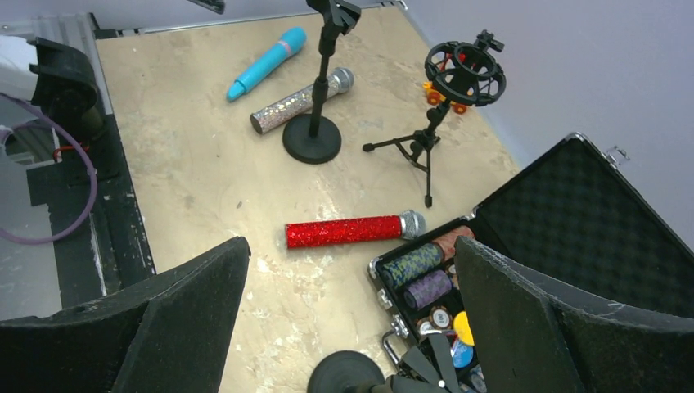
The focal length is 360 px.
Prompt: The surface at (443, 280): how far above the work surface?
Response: 1.8 inches

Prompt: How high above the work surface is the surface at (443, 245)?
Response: 1.8 inches

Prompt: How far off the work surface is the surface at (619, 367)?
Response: 18.8 inches

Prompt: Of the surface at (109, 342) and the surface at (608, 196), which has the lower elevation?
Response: The surface at (608, 196)

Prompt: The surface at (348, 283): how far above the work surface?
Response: 0.0 inches

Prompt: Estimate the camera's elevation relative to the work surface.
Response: 21.1 inches

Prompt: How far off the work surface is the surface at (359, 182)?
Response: 0.0 inches

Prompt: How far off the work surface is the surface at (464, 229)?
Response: 1.8 inches

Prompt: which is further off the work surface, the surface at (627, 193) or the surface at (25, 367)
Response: The surface at (25, 367)

